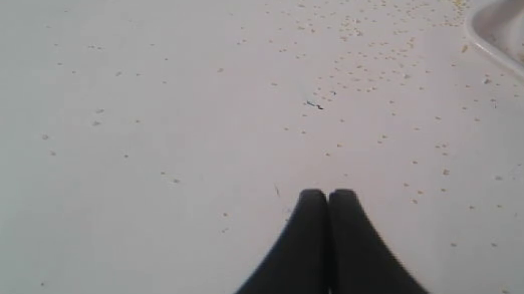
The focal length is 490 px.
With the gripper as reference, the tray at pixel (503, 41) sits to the right.
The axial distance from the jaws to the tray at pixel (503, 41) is 24 cm.
